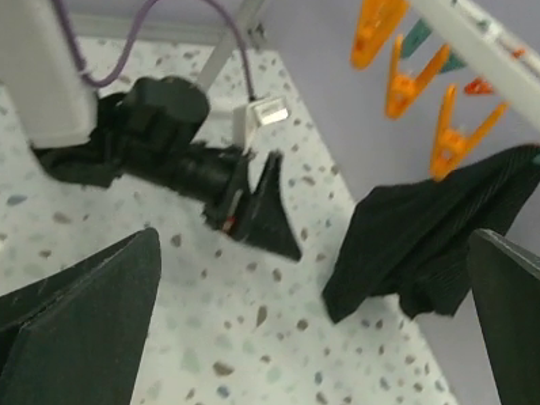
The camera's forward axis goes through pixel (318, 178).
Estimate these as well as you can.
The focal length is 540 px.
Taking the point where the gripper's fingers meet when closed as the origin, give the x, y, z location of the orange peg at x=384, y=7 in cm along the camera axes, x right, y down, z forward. 4.8, -13.8, 22.8
